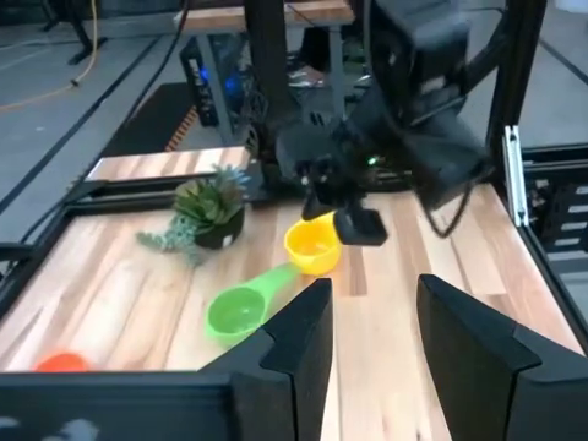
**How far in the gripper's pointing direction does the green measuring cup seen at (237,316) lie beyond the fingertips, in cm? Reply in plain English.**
Counting only the direction the gripper points, the green measuring cup seen at (237,316) is ahead of the jaw tips by 32.3 centimetres.

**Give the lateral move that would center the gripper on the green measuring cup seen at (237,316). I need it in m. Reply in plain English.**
Seen from the wrist camera, the green measuring cup seen at (237,316) is offset from the fingertips by 0.135 metres left.

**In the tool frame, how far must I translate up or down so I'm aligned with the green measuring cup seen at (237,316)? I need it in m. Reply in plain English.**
The up/down offset of the green measuring cup seen at (237,316) from the tool axis, in the tool frame, is 0.217 metres down.

